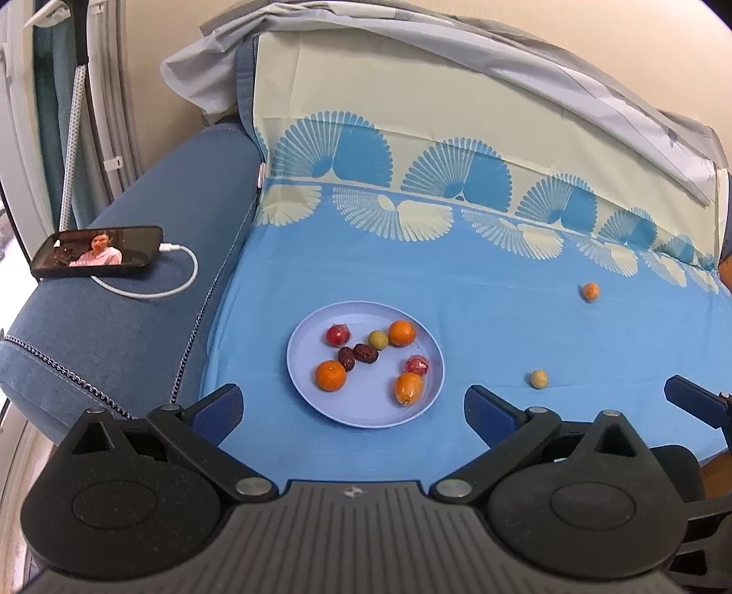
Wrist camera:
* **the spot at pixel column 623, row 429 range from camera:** 7.1cm
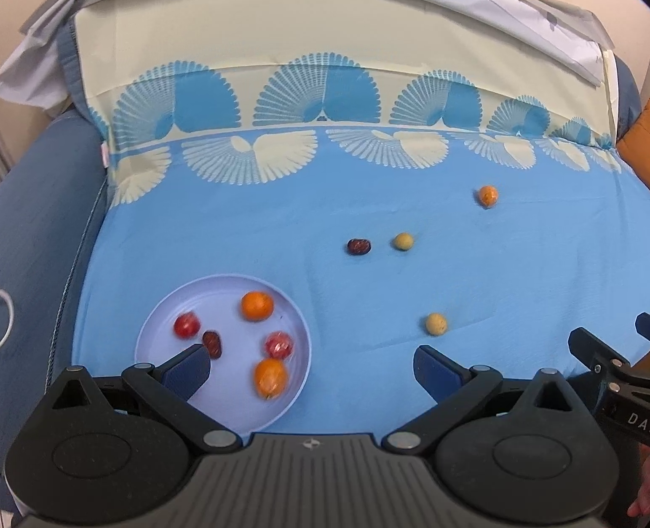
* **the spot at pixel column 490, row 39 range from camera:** 54.4cm
